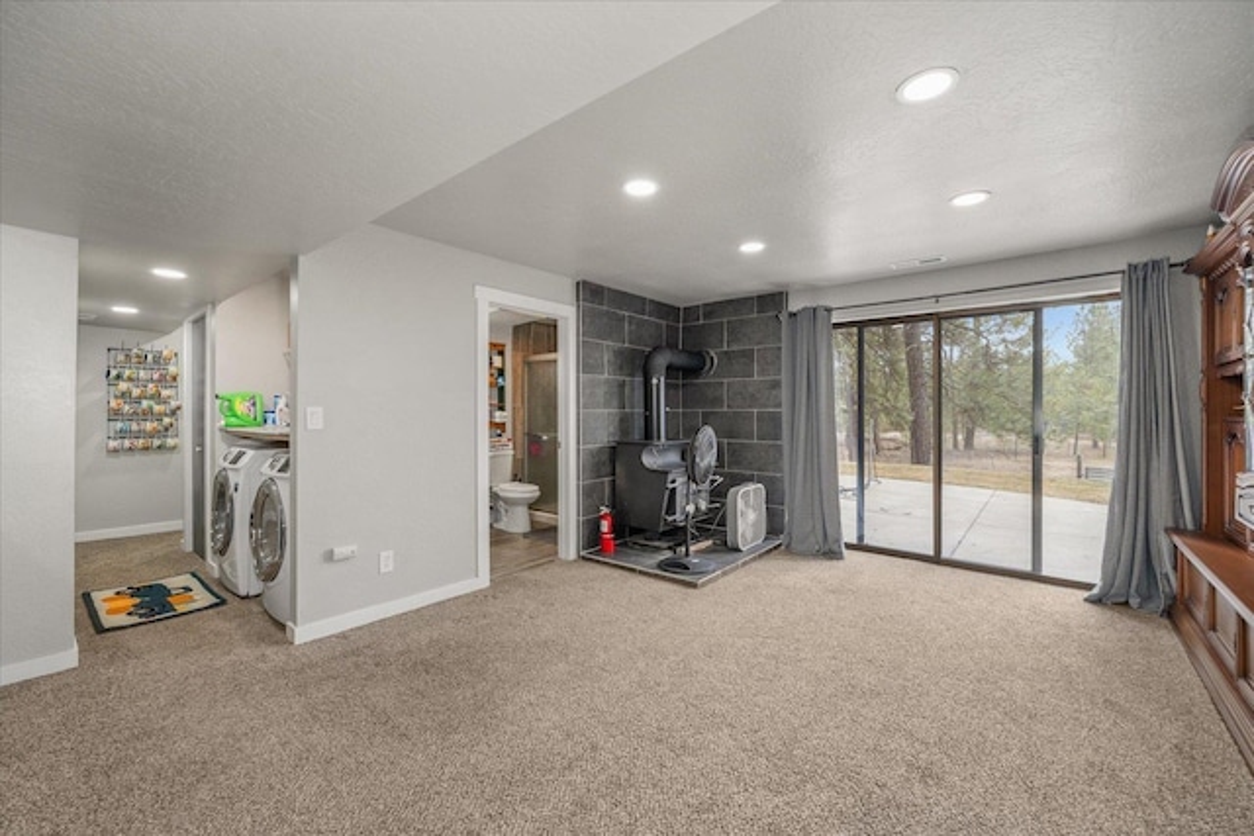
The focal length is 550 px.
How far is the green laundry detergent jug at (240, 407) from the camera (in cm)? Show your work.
Endpoints: (218, 409), (263, 409)
Physical size: about 33.1 cm
Size in the image = 263 - 218 = 45 px
Distance = focal length * physical size / size in the image = 550 * 33.1 / 45 = 404.6 cm
